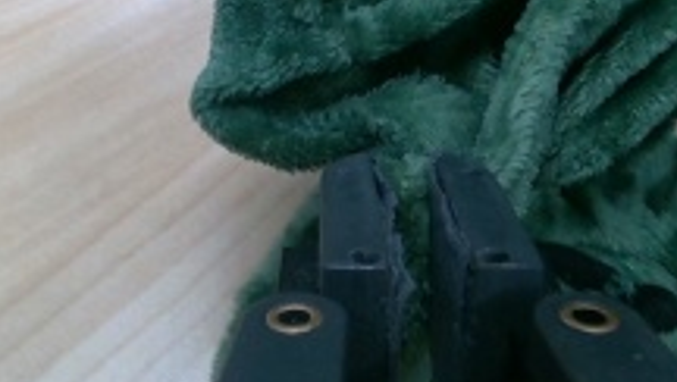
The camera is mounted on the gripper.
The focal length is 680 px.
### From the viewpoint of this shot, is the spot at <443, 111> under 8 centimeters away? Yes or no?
No

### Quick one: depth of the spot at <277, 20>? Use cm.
The depth is 11.9 centimeters.

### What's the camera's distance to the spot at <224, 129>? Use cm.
Looks like 12.1 centimeters.

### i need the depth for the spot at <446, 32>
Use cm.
13.1 centimeters or so.

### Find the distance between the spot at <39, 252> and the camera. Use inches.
The depth is 7.6 inches.

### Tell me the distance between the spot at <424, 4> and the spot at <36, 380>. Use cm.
It's about 13.8 centimeters.

